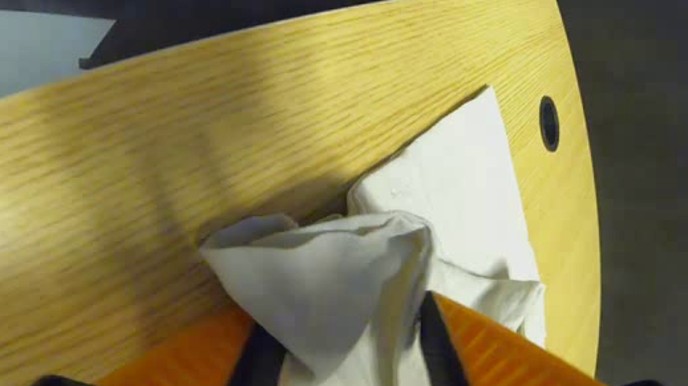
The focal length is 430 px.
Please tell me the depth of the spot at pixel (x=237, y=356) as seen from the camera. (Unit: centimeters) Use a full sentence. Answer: From the lens, the spot at pixel (x=237, y=356) is about 10.3 cm away.
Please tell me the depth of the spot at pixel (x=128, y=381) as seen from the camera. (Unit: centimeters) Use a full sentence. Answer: From the lens, the spot at pixel (x=128, y=381) is about 8.4 cm away.
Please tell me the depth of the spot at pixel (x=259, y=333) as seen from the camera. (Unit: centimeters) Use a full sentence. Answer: From the lens, the spot at pixel (x=259, y=333) is about 11.8 cm away.
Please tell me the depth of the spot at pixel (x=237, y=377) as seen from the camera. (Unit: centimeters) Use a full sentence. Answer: From the lens, the spot at pixel (x=237, y=377) is about 9.4 cm away.
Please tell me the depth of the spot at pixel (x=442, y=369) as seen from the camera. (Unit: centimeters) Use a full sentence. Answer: From the lens, the spot at pixel (x=442, y=369) is about 10.0 cm away.
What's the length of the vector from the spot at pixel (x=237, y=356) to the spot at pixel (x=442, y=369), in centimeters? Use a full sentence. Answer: In the real scene, the spot at pixel (x=237, y=356) and the spot at pixel (x=442, y=369) are separated by 5.3 cm, point to point.
